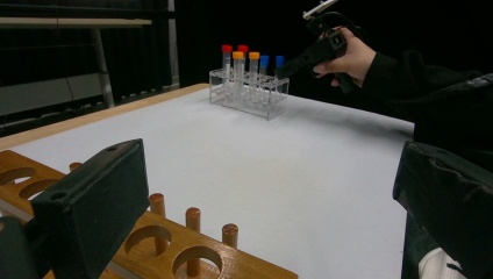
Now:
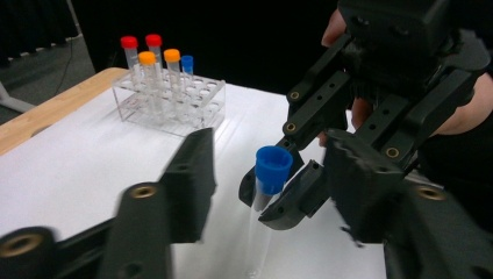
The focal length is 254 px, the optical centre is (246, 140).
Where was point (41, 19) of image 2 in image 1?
[149, 70]
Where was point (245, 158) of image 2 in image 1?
[300, 129]
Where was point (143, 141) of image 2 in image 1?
[225, 113]
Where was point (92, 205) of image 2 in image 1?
[189, 136]
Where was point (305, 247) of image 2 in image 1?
[343, 174]
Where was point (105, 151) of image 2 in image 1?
[198, 115]
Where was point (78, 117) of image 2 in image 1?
[181, 100]
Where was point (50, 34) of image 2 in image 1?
[152, 82]
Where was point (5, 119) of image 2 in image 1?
hidden
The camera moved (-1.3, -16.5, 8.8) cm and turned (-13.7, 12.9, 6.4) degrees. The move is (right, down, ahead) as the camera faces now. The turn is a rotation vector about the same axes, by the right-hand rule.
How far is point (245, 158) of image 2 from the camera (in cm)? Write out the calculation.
Match in image 1: (300, 129)
Lens distortion: small
Corrected for the turn = (300, 129) rotated by (13.7, -12.9, -6.4) degrees = (238, 64)
Disparity in y = 64 - 158 = -94 px
Pixels from centre = 64 - 140 = -76 px
Depth = (focal length * move down - pixels from centre * move ahead) / disparity = (254 * (-16.5) - (-76) * 8.8) / (-94) = (-4191 - (-668.8)) / (-94) = -3522.2 / (-94) = 37.5 cm
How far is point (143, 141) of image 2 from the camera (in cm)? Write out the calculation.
Match in image 1: (225, 113)
Lens distortion: small
Corrected for the turn = (225, 113) rotated by (13.7, -12.9, -6.4) degrees = (155, 52)
Disparity in y = 52 - 141 = -89 px
Pixels from centre = 52 - 140 = -88 px
Depth = (focal length * move down - pixels from centre * move ahead) / disparity = (254 * (-16.5) - (-88) * 8.8) / (-89) = (-4191 - (-774.4)) / (-89) = -3416.6 / (-89) = 38.4 cm
